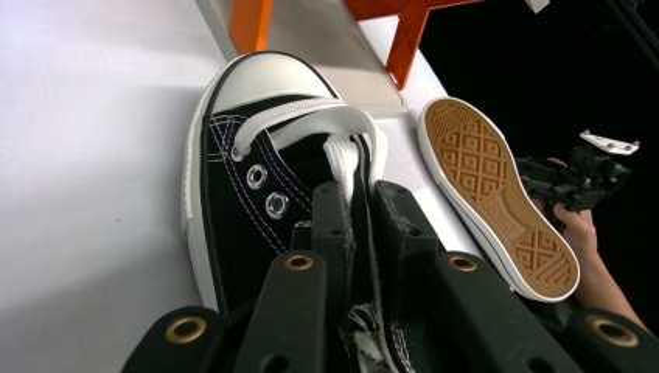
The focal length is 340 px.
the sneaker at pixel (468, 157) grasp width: 74 mm.
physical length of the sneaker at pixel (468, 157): 245 mm.
